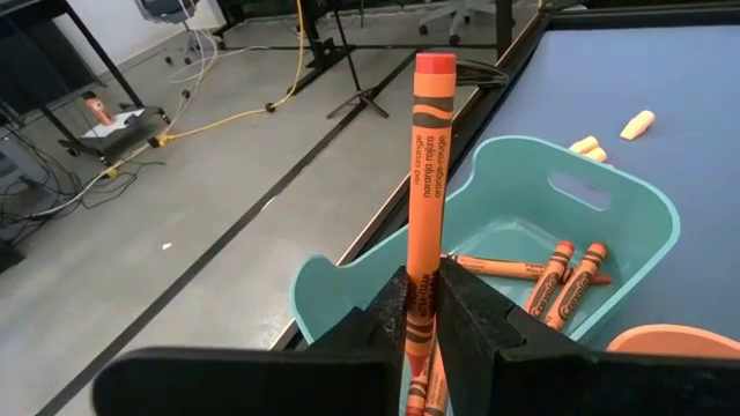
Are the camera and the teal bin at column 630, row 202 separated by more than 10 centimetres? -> yes
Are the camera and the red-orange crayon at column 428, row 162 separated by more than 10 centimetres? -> no
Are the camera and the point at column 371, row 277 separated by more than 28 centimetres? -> no
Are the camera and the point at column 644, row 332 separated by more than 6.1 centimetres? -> yes
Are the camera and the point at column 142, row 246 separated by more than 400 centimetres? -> no
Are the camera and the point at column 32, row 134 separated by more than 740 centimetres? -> no
